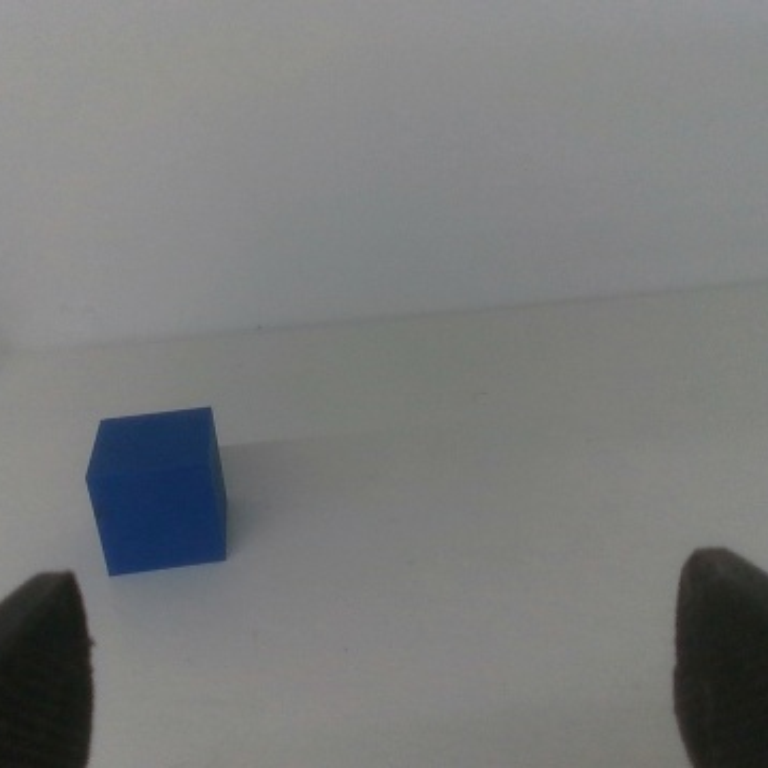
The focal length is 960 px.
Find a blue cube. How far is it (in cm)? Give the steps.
Pixel: (158, 491)
Endpoints: (146, 415), (167, 568)
Apparent size = √((167 − 146)² + (568 − 415)²) = 154 px
Real size ≈ 6.8 cm
Distance = focal length × real size / apparent size = 960 × 6.8 / 154 = 42.4 cm
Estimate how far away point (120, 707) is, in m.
0.348
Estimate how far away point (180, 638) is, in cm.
37.9
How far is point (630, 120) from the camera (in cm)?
58.8
